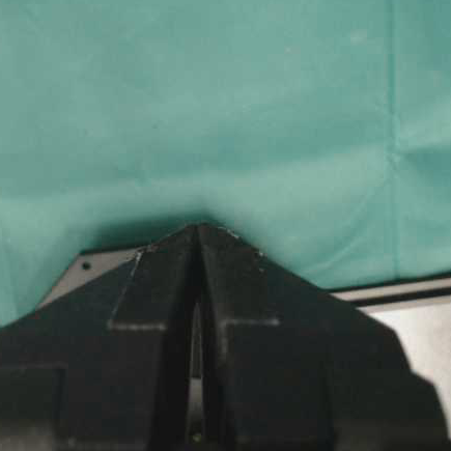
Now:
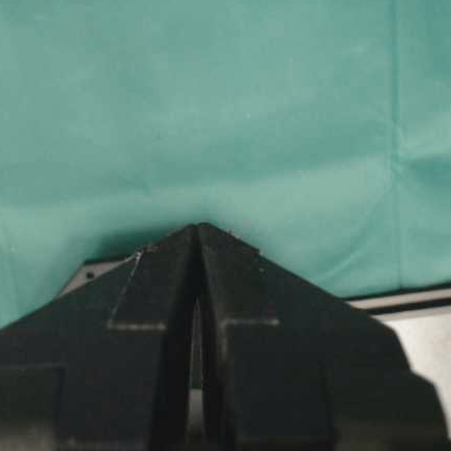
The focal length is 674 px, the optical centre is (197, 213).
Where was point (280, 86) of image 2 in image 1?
[277, 77]
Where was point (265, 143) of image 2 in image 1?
[262, 134]
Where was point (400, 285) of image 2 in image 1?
[398, 275]
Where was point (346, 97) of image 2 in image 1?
[343, 88]
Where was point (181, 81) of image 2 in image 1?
[178, 72]
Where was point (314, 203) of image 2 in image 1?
[311, 194]
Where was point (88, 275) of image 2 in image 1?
[84, 265]
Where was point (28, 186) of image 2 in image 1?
[24, 177]
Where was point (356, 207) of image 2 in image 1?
[353, 199]
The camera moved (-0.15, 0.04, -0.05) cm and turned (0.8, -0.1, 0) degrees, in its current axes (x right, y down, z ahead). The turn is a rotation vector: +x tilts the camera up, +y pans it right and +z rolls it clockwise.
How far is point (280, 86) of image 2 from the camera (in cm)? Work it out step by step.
In image 1: (277, 77)
Lens distortion: small
With the camera's turn undone = (277, 77) rotated by (-0.8, 0.1, 0) degrees = (278, 87)
Disparity in x = 278 - 280 = -2 px, too small to triangulate
Depth by eye ~ 38.9 cm
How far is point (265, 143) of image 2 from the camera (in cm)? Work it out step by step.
In image 1: (262, 134)
Lens distortion: small
With the camera's turn undone = (262, 134) rotated by (-0.8, 0.1, 0) degrees = (263, 144)
Disparity in x = 263 - 265 = -2 px, too small to triangulate
Depth by eye ~ 40.0 cm
